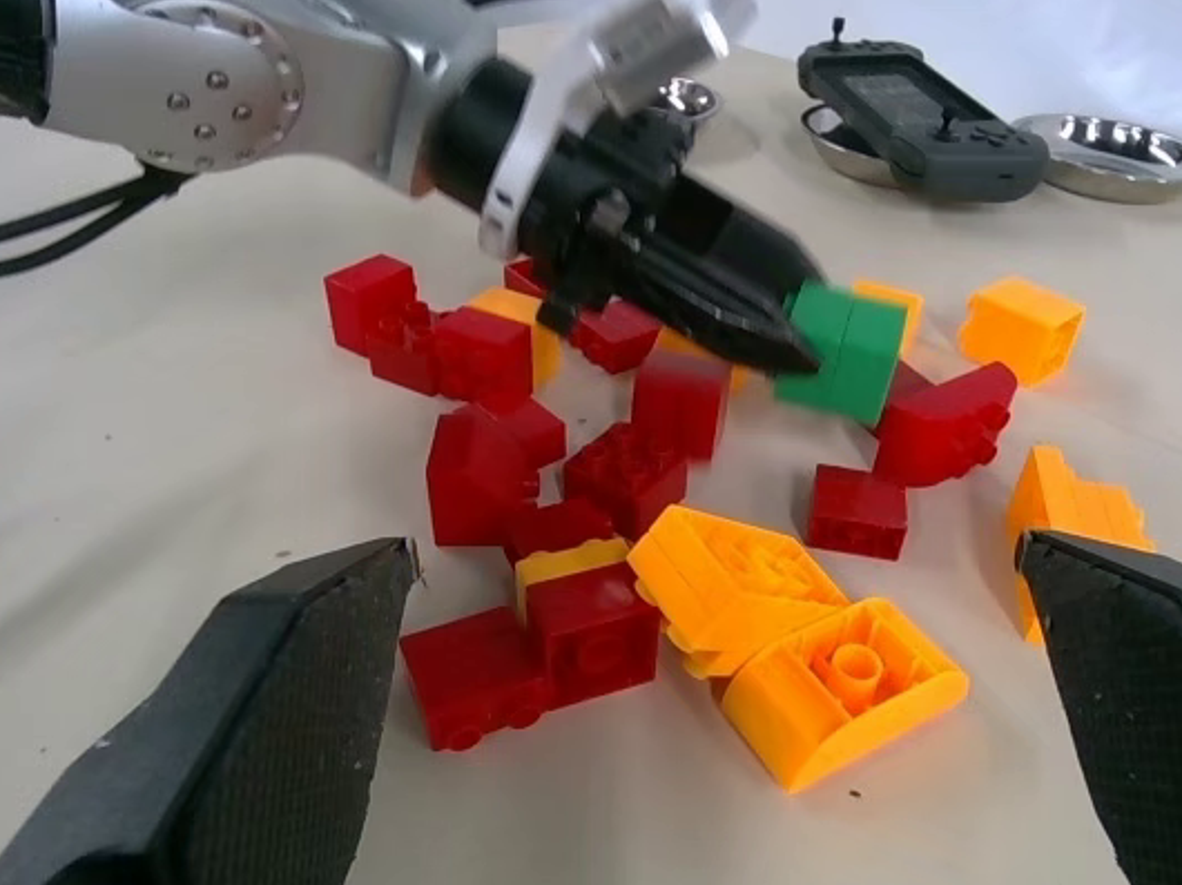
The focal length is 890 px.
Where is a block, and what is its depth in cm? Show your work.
Location: (846, 348)
Endpoints: (822, 410), (856, 293)
Size in pixels = √((856 − 822)² + (410 − 293)²) = 122 px
Physical size ≈ 4.2 cm
Distance = focal length × physical size / size in pixels = 890 × 4.2 / 122 = 30.6 cm
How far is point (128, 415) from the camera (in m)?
0.314
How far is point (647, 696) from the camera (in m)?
0.241
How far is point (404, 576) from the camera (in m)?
0.099
